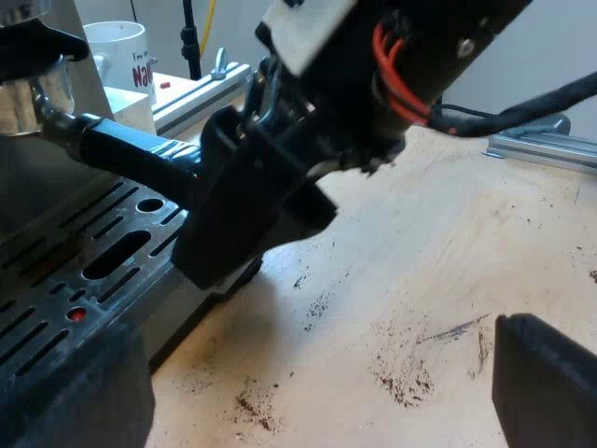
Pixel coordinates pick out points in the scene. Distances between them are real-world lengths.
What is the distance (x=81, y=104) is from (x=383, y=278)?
0.859ft

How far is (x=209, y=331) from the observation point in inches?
15.53

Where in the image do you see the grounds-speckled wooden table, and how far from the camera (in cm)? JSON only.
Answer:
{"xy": [448, 233], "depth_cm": 48.9}

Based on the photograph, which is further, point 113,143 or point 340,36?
point 113,143

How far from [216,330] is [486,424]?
0.184 metres

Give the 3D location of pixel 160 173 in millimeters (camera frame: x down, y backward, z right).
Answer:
(-32, -277, -71)

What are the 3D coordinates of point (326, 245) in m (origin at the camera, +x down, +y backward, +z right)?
(0.007, -0.476, 0.018)

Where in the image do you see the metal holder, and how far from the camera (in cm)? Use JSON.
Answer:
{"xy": [23, 93], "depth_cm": 29.1}

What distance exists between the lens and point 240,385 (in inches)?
14.02

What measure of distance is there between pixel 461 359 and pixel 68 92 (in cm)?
29.0

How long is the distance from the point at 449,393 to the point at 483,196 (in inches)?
9.63

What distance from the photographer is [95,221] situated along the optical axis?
1.329 ft

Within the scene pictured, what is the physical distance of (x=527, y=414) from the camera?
104 millimetres

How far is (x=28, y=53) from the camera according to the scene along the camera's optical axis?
0.294m

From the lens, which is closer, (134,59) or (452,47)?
(452,47)

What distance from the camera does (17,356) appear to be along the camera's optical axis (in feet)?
0.988

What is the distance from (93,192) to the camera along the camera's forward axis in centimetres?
43.4

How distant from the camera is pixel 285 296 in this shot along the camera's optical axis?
16.70 inches

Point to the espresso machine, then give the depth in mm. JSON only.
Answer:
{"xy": [56, 187], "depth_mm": 415}

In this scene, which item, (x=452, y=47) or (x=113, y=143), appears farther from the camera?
(x=113, y=143)
